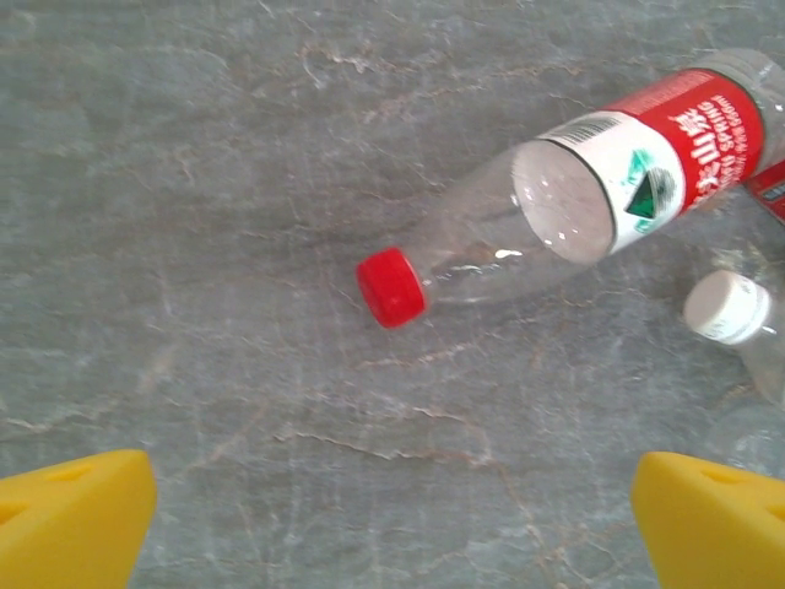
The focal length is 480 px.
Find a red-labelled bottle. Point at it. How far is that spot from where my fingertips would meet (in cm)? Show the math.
Where the fingertips would meet: pixel (392, 474), depth ~ 9.4 cm
Red-labelled bottle: pixel (577, 198), depth ~ 19.5 cm
Ahead = object depth - fingertip depth = 19.5 - 9.4 = 10.1 cm
Right of the fingertips ~ 7.6 cm
Down from the fingertips ~ -7.4 cm
Distance = sqrt(ahead**2 + right**2 + down**2) = sqrt(10.1**2 + 7.6**2 + (-7.4)**2) = 14.6 cm
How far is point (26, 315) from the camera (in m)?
0.219
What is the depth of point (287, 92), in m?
0.259
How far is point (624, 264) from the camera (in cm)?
25.7
